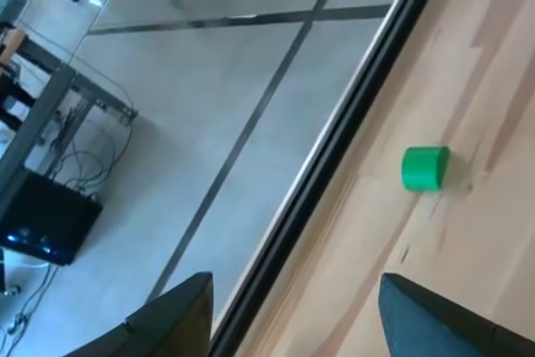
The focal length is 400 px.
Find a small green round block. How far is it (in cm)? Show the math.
Position in the image: (426, 160)
Edges: (425, 146), (425, 190)
Apparent size = 190 - 146 = 44 px
Physical size ~ 3.7 cm
Distance from the camera = focal length * physical size / apparent size = 400 * 3.7 / 44 = 33.6 cm
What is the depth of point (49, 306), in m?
2.61
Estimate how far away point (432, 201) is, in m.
0.33
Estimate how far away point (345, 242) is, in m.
0.37
